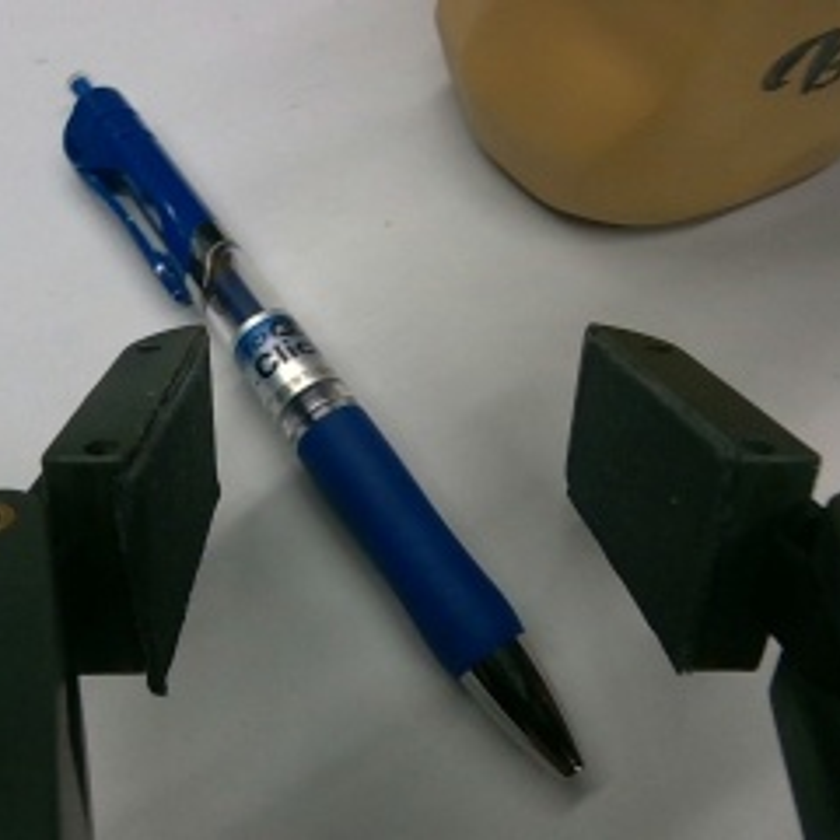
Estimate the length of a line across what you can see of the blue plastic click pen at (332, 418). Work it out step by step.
True size ≈ 1.1 cm
Edge pixels: (295, 447), (354, 403)
Apparent size = √((354 - 295)² + (447 - 403)²) = 74 px
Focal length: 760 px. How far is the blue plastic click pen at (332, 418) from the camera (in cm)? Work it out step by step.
Distance = focal length · true size / apparent size = 760 · 1.1 / 74 = 11.3 cm
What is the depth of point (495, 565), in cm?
10.6
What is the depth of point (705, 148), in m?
0.11
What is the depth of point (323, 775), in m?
0.10
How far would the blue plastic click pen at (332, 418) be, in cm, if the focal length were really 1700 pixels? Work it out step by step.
Distance = focal length · true size / apparent size = 1700 · 1.1 / 74 = 25.3 cm
